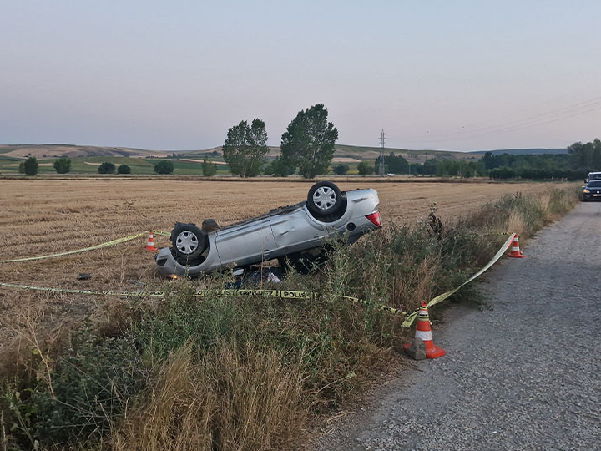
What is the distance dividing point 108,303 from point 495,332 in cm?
423

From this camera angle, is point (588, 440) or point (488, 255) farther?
point (488, 255)

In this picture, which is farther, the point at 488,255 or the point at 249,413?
the point at 488,255

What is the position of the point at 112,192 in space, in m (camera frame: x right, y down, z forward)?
(-10.95, -1.91, 31.54)

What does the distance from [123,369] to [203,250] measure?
5.11 meters

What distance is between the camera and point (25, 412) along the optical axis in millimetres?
3265

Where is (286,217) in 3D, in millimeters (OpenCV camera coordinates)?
(-217, -123, 8529)

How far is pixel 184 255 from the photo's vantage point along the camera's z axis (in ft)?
27.9

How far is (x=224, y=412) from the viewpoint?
3.46 metres

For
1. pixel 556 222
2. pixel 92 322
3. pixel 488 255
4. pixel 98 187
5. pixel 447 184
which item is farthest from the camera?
pixel 447 184

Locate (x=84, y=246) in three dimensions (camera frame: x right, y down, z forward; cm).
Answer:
(-480, 47, 1204)

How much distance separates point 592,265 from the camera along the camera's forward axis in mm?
10860

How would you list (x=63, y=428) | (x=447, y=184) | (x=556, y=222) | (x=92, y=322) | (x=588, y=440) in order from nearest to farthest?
(x=63, y=428)
(x=588, y=440)
(x=92, y=322)
(x=556, y=222)
(x=447, y=184)

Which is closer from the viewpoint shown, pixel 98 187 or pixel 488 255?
pixel 488 255

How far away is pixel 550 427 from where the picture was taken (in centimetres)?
394

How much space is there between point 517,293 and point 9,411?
7132 millimetres

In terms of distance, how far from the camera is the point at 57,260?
34.1 feet

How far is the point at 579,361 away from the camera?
17.5 feet

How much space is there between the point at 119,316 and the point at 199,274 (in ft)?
12.4

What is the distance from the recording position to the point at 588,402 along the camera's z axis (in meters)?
4.35

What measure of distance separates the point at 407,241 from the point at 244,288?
301cm

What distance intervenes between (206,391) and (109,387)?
0.61 metres

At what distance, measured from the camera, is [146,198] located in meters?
27.5
